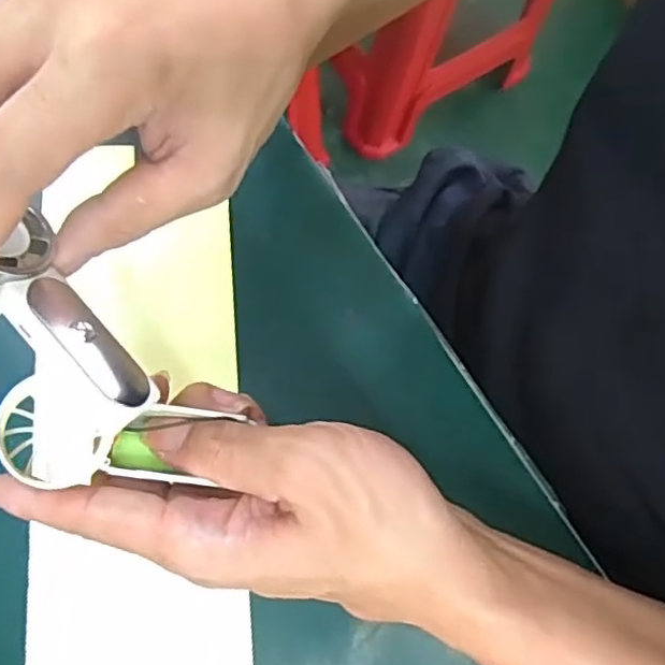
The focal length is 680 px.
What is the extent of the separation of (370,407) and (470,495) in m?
0.066

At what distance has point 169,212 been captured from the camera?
217 millimetres

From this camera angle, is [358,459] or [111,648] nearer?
[358,459]

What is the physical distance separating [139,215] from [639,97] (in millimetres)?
235

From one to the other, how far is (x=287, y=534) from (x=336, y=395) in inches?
6.03

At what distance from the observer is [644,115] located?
1.050 feet

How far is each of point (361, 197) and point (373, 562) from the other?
0.392 m

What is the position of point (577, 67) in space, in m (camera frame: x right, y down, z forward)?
(0.463, -0.506, 1.326)

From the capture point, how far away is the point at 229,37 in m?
0.193

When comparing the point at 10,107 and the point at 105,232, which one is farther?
the point at 105,232

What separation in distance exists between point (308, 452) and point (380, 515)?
0.101 ft

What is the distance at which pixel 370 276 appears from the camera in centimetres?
39.9

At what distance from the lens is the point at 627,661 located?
0.266 metres

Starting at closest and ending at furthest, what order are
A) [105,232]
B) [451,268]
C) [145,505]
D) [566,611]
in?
[105,232]
[145,505]
[566,611]
[451,268]

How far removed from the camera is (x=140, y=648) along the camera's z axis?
1.104 feet

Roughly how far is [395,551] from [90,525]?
0.104m

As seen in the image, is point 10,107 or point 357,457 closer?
point 10,107

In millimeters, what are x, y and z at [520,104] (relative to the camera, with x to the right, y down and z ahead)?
(366, -448, 1360)

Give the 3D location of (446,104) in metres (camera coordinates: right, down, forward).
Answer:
(0.213, -0.431, 1.297)

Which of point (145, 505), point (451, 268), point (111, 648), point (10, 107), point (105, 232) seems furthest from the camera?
point (451, 268)

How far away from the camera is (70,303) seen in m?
0.210

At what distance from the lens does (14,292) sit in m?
0.197

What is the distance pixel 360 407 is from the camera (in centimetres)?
37.5
